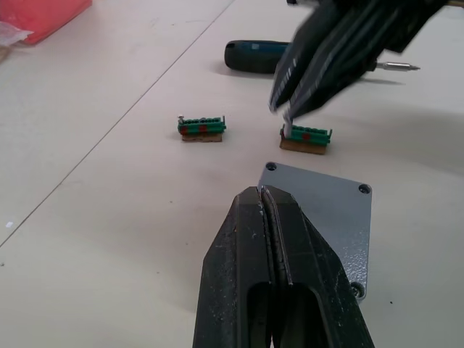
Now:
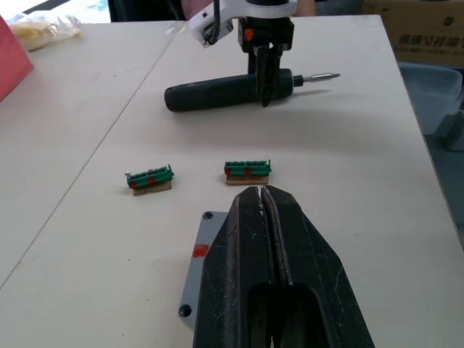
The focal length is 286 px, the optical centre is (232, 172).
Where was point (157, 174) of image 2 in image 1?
[210, 123]
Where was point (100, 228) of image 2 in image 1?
[144, 166]
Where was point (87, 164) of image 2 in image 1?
[137, 103]
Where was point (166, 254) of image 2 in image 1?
[210, 204]
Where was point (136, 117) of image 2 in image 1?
[192, 66]
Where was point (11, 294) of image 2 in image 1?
[51, 212]
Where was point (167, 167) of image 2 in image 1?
[221, 119]
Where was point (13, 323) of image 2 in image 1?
[50, 239]
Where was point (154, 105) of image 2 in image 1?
[211, 58]
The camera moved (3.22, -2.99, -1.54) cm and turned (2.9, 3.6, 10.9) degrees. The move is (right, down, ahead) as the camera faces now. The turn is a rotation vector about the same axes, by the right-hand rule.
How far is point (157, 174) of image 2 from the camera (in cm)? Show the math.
Match in image 1: (210, 123)
Lens distortion: small
Corrected for the turn = (210, 123) rotated by (-2.9, -3.6, -10.9) degrees = (185, 144)
Parallax in y = 144 - 174 = -30 px
Pixels from centre = 144 - 172 = -28 px
Depth = (focal length · move down - pixels from centre · move ahead) / parallax = (286 · (-2.99) - (-28) · (-1.54)) / (-30) = (-855.14 - 43.12) / (-30) = -898.26 / (-30) = 29.9 cm
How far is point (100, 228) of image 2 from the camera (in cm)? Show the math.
Match in image 1: (144, 166)
Lens distortion: small
Corrected for the turn = (144, 166) rotated by (-2.9, -3.6, -10.9) degrees = (126, 199)
Parallax in y = 199 - 228 = -29 px
Pixels from centre = 199 - 172 = 27 px
Depth = (focal length · move down - pixels from centre · move ahead) / parallax = (286 · (-2.99) - 27 · (-1.54)) / (-29) = (-855.14 - (-41.58)) / (-29) = -813.56 / (-29) = 28.1 cm
